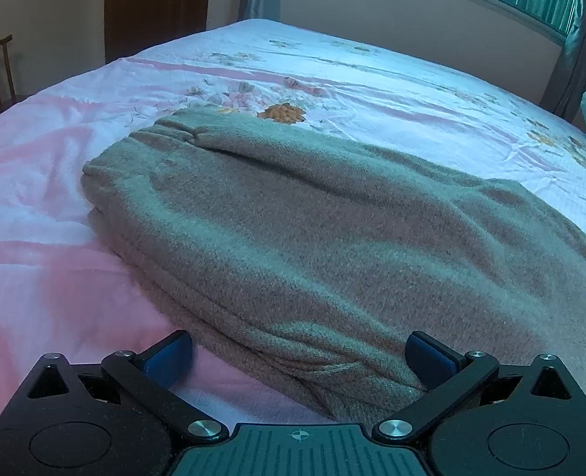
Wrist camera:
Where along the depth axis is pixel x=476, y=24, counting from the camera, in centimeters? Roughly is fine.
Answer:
Depth: 117 cm.
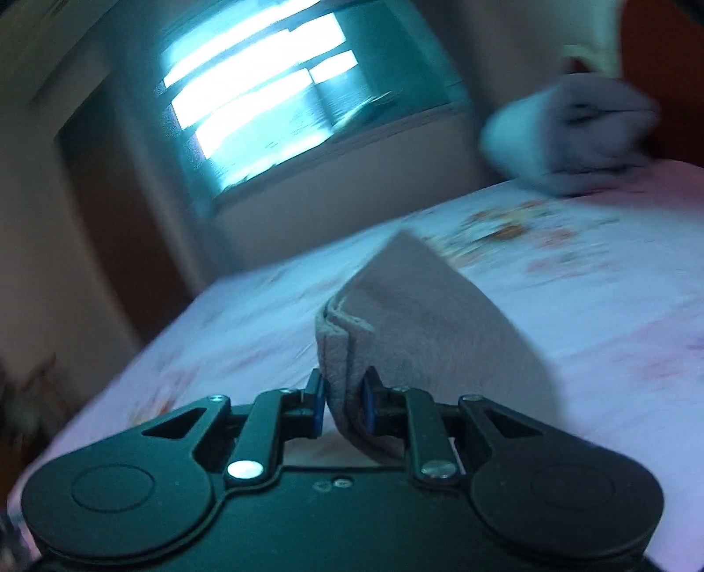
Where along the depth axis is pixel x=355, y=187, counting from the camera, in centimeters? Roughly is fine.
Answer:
Depth: 169 cm.
